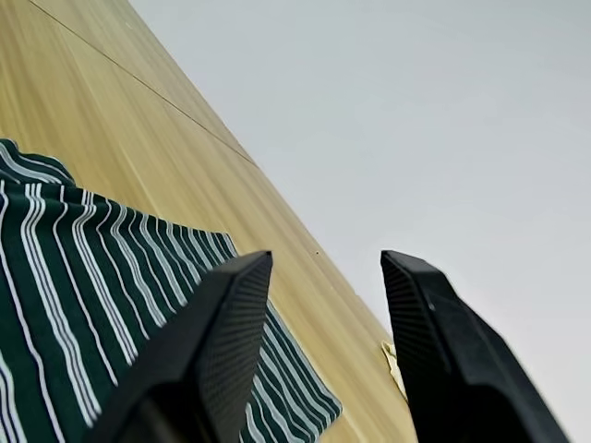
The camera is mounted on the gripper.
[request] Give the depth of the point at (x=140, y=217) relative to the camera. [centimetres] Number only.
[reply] 25.9
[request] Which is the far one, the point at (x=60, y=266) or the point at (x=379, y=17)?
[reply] point at (x=379, y=17)
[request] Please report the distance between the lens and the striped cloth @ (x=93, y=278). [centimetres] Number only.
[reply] 19.1
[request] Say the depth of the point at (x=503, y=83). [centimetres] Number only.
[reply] 58.9
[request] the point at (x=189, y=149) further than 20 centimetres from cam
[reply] yes
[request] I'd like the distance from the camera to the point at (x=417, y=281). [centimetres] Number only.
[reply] 6.9
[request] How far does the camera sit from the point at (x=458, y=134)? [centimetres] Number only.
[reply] 61.3
